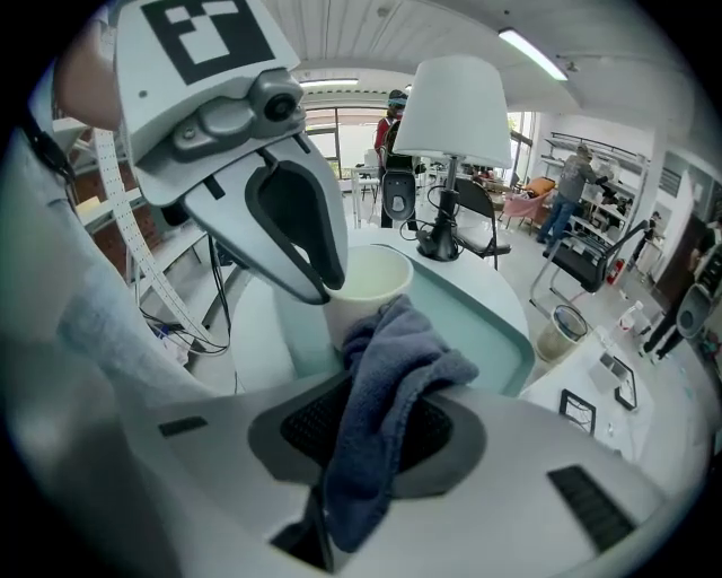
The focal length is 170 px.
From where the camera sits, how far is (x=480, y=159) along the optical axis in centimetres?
18.8

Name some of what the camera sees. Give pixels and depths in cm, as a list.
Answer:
- dark blue cloth [395, 351]: 8.6 cm

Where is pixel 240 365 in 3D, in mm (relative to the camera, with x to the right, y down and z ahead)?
(-143, 91, 161)

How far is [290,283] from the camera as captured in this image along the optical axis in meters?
0.10

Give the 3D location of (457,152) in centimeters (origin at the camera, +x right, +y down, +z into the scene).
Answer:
(12.0, -17.3, 17.3)

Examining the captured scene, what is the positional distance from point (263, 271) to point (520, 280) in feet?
6.63

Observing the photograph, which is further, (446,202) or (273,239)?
(446,202)

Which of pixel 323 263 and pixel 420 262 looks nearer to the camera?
pixel 323 263

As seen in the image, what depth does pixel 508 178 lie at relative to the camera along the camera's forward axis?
3.32 m

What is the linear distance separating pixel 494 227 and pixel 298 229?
3.403 ft

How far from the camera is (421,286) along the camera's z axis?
10.73 inches

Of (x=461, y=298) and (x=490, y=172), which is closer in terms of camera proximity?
(x=461, y=298)

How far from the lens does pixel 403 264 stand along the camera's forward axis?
148mm

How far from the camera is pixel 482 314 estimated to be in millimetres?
214

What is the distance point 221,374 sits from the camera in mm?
800

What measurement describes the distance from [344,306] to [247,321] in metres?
0.18

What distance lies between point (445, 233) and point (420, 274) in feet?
0.38

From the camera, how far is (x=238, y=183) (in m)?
0.07
